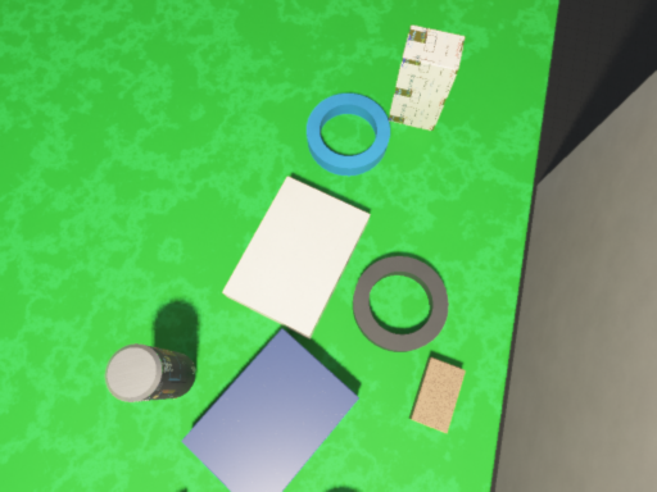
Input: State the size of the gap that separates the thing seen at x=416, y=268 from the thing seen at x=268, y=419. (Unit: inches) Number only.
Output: 2.3
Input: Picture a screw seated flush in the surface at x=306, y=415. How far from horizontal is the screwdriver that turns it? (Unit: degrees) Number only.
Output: 90
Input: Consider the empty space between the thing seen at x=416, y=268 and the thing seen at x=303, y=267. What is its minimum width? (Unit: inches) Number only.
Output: 0.9
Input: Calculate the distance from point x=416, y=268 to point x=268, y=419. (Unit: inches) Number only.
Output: 9.6
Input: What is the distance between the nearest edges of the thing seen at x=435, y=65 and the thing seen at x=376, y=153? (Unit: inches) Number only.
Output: 0.3
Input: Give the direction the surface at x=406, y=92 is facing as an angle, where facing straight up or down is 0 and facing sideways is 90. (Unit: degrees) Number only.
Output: 90
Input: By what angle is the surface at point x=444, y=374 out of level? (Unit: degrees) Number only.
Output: 0
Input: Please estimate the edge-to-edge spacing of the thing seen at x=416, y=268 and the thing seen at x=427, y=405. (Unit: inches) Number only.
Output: 0.6
